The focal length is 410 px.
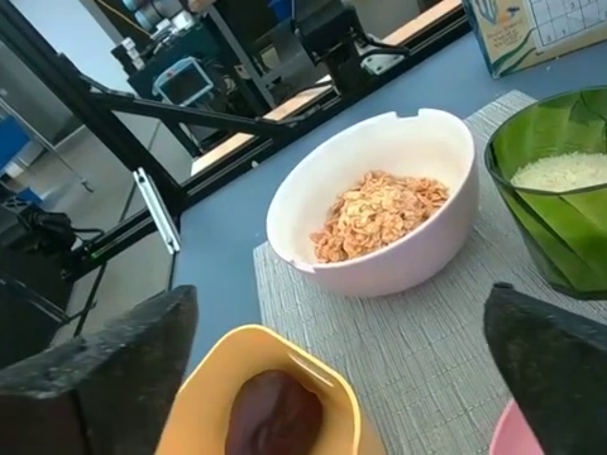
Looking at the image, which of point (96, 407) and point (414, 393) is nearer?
point (96, 407)

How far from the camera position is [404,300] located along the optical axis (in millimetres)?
343

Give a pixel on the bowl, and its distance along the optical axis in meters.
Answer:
[378,209], 0.343 meters

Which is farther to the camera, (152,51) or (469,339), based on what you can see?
(152,51)

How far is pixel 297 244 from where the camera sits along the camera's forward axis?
1.213ft

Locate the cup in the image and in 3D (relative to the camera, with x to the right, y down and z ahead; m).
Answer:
(584, 190), at (0.136, -0.018, 0.197)

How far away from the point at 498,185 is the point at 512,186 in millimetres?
12

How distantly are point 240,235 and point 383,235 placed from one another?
26.2cm

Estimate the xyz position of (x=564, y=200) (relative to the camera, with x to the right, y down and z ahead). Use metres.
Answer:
(0.130, -0.014, 0.205)

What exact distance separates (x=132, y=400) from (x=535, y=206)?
0.716 ft

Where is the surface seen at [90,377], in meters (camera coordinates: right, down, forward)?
(-0.032, 0.023, 0.061)

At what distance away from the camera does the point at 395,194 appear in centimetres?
35.4

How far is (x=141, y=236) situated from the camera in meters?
0.72

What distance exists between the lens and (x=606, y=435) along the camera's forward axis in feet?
0.23

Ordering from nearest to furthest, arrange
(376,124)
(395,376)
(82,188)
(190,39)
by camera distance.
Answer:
(395,376)
(376,124)
(190,39)
(82,188)

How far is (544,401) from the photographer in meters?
0.08

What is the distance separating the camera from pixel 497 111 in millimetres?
447

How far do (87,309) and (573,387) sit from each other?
2743mm

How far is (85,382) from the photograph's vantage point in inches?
2.35
